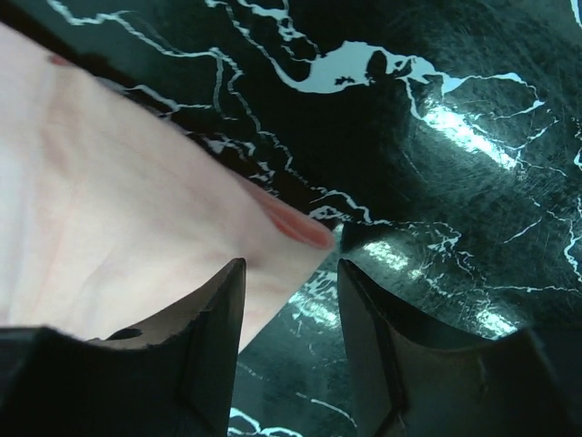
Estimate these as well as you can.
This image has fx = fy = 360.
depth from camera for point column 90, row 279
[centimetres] approx. 19.1 cm
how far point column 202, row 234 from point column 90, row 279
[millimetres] approx. 79 mm
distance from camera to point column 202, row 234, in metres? approx. 0.162 m
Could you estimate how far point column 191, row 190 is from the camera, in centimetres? approx. 15.1 cm
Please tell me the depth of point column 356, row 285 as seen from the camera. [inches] approx. 4.4 in
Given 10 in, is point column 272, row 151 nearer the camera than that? yes
